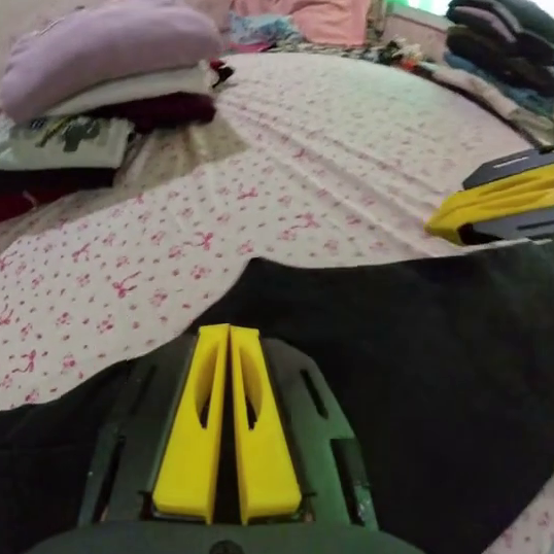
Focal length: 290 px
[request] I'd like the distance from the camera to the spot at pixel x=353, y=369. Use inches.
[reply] 8.2 in
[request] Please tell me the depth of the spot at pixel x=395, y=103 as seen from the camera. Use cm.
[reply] 62.8 cm
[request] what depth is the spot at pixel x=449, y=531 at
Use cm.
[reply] 13.8 cm
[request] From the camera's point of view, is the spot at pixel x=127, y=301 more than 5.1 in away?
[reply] yes
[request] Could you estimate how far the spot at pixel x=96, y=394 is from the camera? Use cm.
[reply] 18.2 cm
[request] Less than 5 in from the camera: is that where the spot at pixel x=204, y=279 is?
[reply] no
